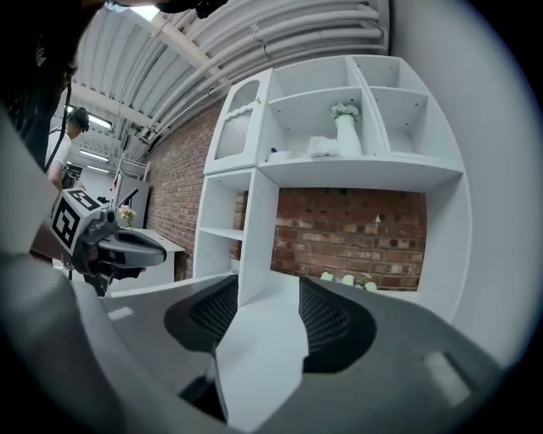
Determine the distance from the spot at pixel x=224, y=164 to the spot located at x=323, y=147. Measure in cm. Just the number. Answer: 37.7
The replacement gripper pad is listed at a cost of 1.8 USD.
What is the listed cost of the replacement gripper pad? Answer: 1.8 USD
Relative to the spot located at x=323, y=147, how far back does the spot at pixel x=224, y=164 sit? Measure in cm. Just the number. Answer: 17.1
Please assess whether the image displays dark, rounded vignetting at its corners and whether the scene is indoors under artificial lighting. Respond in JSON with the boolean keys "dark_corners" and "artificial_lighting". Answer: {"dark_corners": true, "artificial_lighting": true}
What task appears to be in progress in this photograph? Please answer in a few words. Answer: Operating a gripper near white shelving
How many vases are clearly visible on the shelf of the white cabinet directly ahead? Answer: There is one white vase visible on the shelf.
